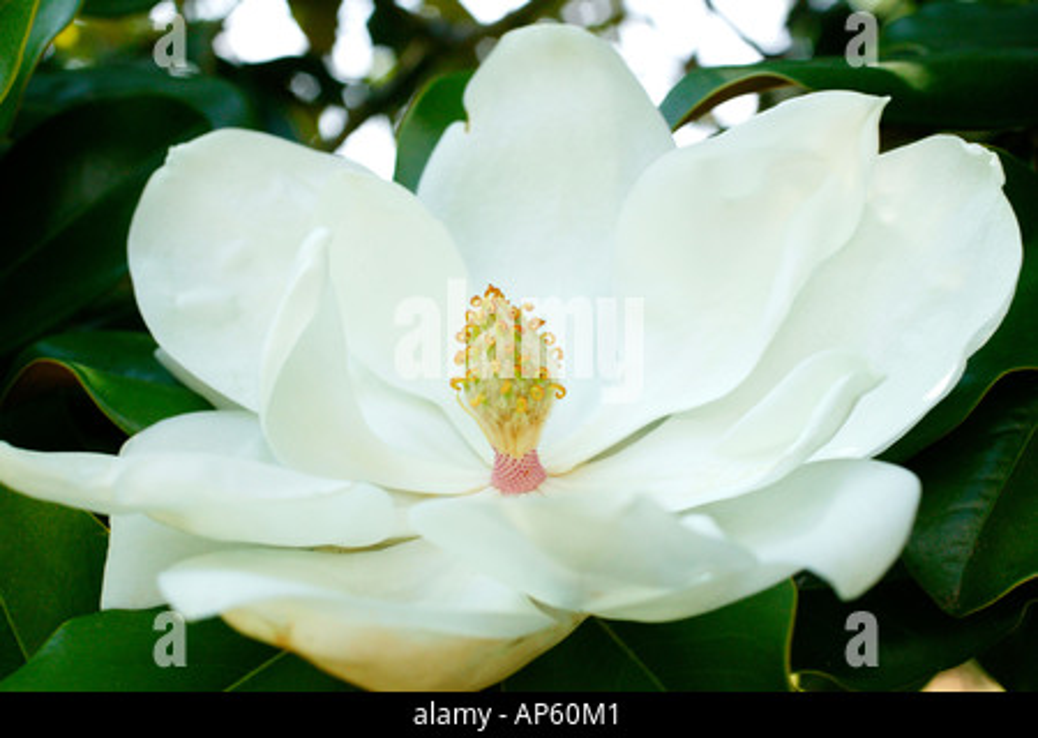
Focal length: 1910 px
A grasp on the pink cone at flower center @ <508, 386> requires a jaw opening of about twenty-six millimetres.
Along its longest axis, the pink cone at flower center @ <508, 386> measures fifty-five millimetres.
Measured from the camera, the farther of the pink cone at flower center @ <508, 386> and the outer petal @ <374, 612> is the pink cone at flower center.
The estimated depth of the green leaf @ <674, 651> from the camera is four hundred thirty-four millimetres.
